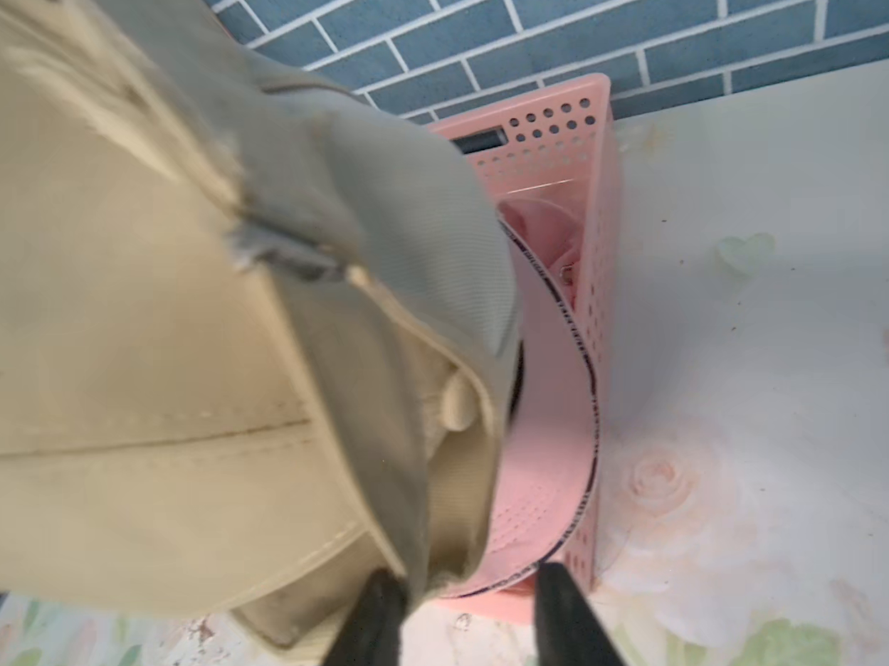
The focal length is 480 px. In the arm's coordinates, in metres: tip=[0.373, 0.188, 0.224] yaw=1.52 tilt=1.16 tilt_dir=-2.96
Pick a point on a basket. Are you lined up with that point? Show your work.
Basket: at (551, 163)
Where the gripper would land if lowered vertically: (653, 655)
Offset right in the picture ≈ -0.003 m
Offset up in the picture ≈ 0.343 m
Picture right, in the arm's axes = (cos(yaw), sin(yaw)) = (cos(1.52), sin(1.52)) = (0.051, 0.999)
Picture up, in the arm's axes = (-sin(yaw), cos(yaw)) = (-0.999, 0.051)
Move = offset right × picture right + offset up × picture up = -0.003 × (0.051, 0.999) + 0.343 × (-0.999, 0.051) = (-0.343, 0.014) m
Target = tip + move = (0.373, 0.188) + (-0.343, 0.014) = (0.030, 0.202) m
Distance to move = √((-0.343)² + 0.014²) = 0.343 m
Lined up (within 0.02 m)? 0.343 ≥ 0.02, so no
